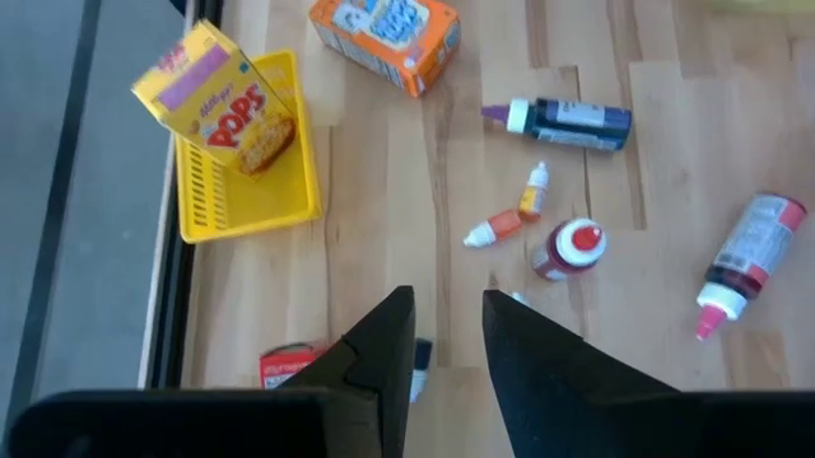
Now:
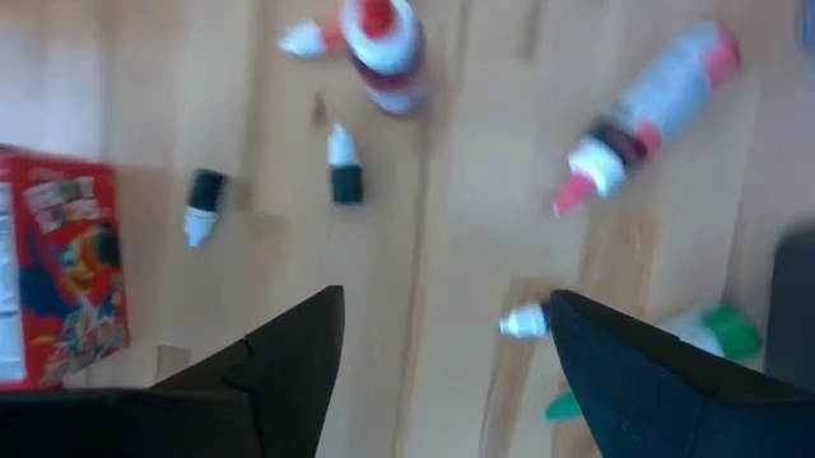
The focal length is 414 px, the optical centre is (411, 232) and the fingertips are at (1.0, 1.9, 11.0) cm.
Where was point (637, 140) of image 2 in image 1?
[750, 280]
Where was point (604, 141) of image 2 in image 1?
[722, 283]
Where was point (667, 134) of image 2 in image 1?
[772, 271]
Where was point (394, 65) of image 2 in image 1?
[590, 263]
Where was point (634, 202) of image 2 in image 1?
[757, 322]
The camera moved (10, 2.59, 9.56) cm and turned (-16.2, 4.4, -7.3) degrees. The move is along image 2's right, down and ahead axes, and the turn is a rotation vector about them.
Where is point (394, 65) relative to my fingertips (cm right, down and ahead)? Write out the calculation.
Same point in image 1: (590, 263)
Lens distortion: small
Corrected for the turn = (590, 263) rotated by (16.2, -4.4, 7.3) degrees = (557, 166)
Shift in x = 557 − 394 = 163 px
Pixels from centre = 557 − 411 = 146 px
Depth = (focal length × move right − pixels from centre × move ahead) ÷ shift = (414 × 10 − 146 × 9.56) ÷ 163 = (4140 − 1395.76) ÷ 163 = 2744.24 ÷ 163 = 16.8 cm
Right of the camera = (x − centre x) × depth ÷ focal length = (394 − 411) × 16.8 ÷ 414 = -0.7 cm
Down from the camera = (y − centre y) × depth ÷ focal length = (65 − 232) × 16.8 ÷ 414 = -6.8 cm
From the fingertips = (right, down, depth) − fingertips = (-0.7, -6.8, 16.8) − (1.0, 1.9, 11.0) = (-1.7, -8.7, 5.8) cm
Would closing now pinch that exact spot? no
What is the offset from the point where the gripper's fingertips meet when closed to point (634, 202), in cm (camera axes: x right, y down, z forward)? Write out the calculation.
Same point in image 1: (757, 322)
Lens distortion: small
Corrected for the turn = (757, 322) rotated by (16.2, -4.4, 7.3) degrees = (691, 240)
Shift in x = 691 − 634 = 57 px
Pixels from centre = 691 − 411 = 280 px
Depth = (focal length × move right − pixels from centre × move ahead) ÷ shift = (414 × 10 − 280 × 9.56) ÷ 57 = (4140 − 2676.8) ÷ 57 = 1463.2 ÷ 57 = 25.7 cm
Right of the camera ≈ 14.1 cm
Down from the camera ≈ -1.9 cm
From the fingertips = (right, down, depth) − fingertips = (14.1, -1.9, 25.7) − (1.0, 1.9, 11.0) = (13.1, -3.8, 14.7) cm
Would closing now pinch that exact spot? no
